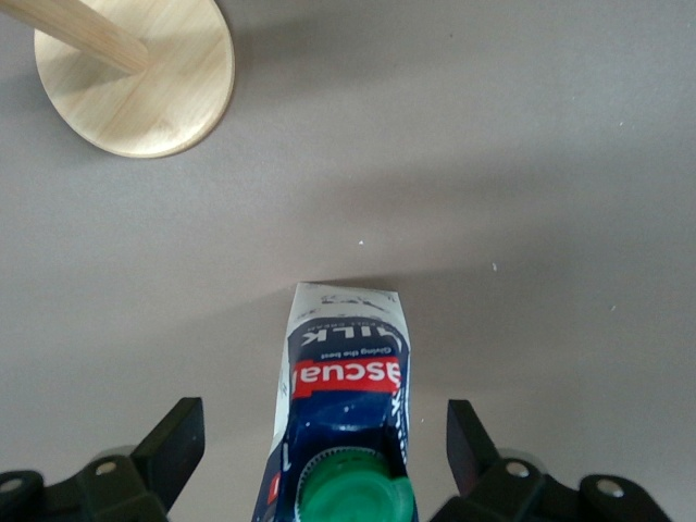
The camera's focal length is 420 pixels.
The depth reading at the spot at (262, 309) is 0.315 meters.
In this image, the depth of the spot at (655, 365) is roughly 0.332 meters.
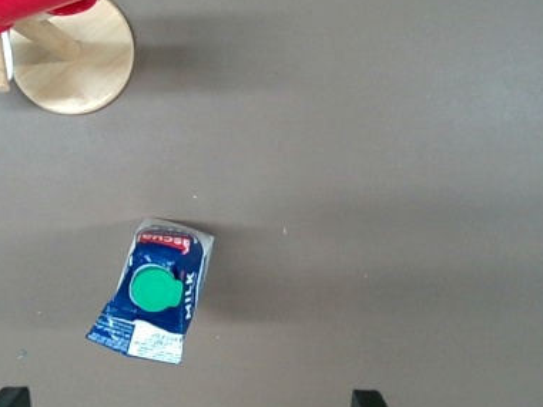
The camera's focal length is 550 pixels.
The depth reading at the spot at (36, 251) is 0.561 meters.
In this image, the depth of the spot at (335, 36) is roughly 0.568 meters.
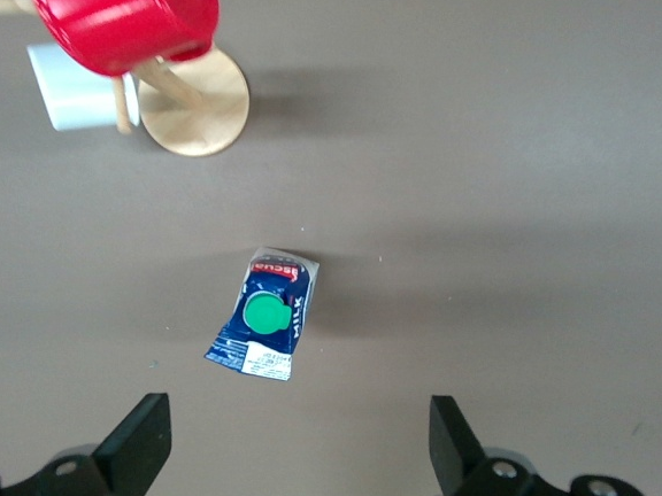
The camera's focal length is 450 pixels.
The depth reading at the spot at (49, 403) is 0.559 meters.
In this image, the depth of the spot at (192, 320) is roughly 0.547 meters.
